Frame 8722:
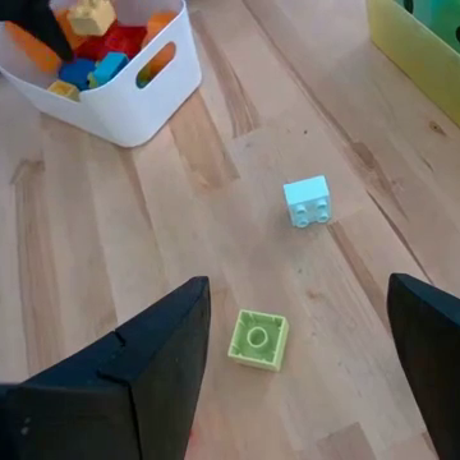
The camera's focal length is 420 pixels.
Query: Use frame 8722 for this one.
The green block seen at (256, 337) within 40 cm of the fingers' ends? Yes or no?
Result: Yes.
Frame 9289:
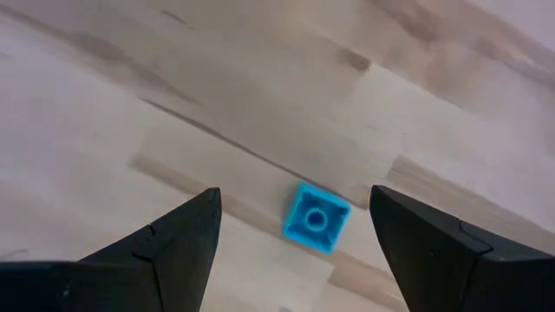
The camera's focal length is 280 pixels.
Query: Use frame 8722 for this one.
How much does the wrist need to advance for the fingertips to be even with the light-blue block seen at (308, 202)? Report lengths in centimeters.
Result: Approx. 20.1 cm.
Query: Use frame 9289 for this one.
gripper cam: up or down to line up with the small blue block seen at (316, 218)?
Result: Down.
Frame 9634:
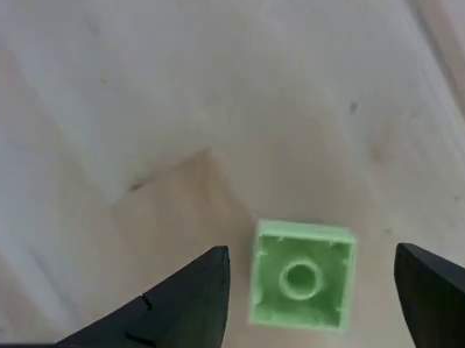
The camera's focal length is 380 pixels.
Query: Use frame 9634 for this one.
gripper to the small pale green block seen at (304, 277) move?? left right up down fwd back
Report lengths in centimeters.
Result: Left by 0.4 cm, down by 1.2 cm, forward by 1.3 cm.
